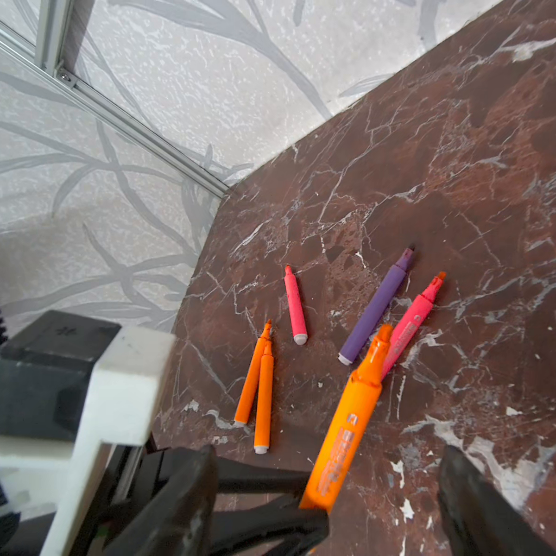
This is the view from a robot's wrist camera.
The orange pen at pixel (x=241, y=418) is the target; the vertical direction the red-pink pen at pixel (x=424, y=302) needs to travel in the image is down.
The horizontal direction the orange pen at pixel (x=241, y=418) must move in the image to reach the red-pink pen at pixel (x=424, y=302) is right.
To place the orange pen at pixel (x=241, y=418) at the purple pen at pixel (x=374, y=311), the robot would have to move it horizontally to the right in the image.
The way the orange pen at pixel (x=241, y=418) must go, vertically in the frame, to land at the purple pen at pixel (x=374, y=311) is up.
